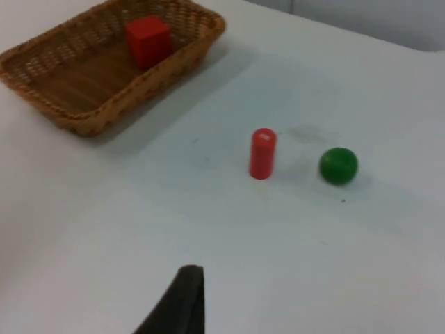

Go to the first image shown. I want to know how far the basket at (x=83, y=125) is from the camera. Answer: 0.498 meters
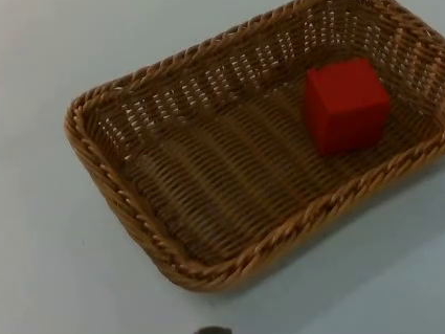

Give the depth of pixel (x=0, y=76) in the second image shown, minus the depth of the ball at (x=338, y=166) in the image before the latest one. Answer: 0.105 meters
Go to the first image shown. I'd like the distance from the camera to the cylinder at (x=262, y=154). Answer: 0.475 meters
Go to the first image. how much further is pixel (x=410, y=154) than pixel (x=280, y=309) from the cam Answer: 0.133 meters
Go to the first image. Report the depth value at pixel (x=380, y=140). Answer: 0.552 meters
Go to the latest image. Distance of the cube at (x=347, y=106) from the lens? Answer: 0.464 meters
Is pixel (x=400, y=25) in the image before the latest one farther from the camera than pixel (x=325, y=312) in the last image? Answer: yep
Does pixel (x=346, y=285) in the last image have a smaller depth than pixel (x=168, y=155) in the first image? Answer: yep
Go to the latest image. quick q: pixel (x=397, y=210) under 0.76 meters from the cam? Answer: yep
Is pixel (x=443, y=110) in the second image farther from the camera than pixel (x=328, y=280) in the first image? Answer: yep
